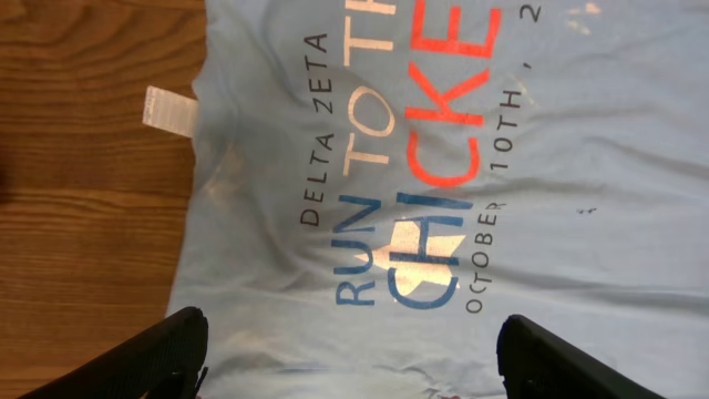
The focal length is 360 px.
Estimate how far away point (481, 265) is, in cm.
29.4
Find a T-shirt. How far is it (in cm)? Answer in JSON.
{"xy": [451, 144], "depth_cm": 26.1}
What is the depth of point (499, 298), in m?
0.305
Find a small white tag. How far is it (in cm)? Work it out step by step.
Pixel: (171, 109)
Edges: (145, 104), (195, 119)
Apparent size = sqrt((195 - 145)**2 + (119 - 104)**2) = 52 px
Actual size ~ 3.5 cm
Distance from the camera = focal length * actual size / apparent size = 360 * 3.5 / 52 = 24.2 cm
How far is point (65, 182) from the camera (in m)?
0.257
